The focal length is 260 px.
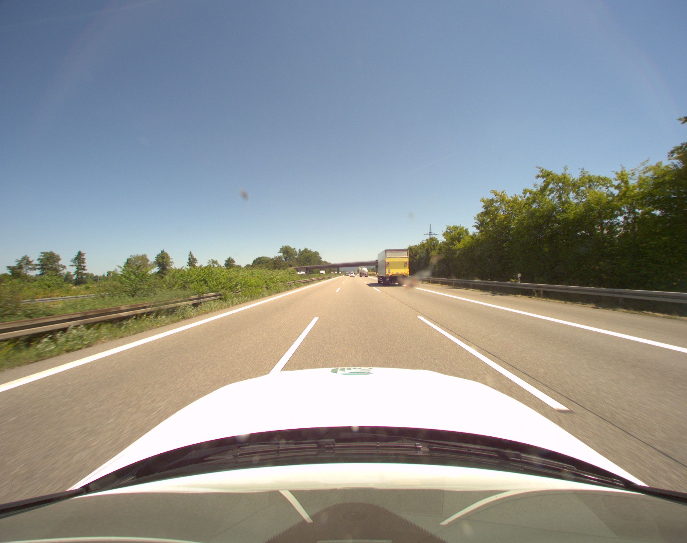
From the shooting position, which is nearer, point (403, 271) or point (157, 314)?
point (157, 314)

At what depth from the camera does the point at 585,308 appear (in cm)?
994

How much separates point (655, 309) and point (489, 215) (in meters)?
14.3

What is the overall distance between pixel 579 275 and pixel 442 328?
13.1 m

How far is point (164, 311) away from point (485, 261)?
25217 millimetres

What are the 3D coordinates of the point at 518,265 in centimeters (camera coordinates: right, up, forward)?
(1308, 37, 1974)

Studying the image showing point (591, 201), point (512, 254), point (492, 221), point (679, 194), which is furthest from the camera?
point (492, 221)

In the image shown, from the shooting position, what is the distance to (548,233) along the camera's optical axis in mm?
15657

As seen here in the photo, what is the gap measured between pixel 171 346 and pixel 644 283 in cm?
1770

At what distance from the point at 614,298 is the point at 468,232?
69.9 feet

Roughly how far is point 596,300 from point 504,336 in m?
11.1

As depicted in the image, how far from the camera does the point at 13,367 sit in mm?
4407

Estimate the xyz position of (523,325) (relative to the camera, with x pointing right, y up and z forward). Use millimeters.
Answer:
(4701, -1488, 6914)

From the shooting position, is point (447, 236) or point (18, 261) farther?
point (18, 261)

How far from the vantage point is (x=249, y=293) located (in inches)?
582

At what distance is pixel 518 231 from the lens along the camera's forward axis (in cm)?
1955

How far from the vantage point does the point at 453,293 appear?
1697cm

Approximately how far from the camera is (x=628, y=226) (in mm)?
12103

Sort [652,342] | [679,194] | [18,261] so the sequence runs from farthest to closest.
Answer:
[18,261] → [679,194] → [652,342]

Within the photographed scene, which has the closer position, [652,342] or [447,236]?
[652,342]

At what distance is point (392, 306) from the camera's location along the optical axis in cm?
1142

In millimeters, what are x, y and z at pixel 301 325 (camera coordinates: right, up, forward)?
(-1363, -1595, 7541)

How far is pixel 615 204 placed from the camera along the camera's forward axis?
468 inches
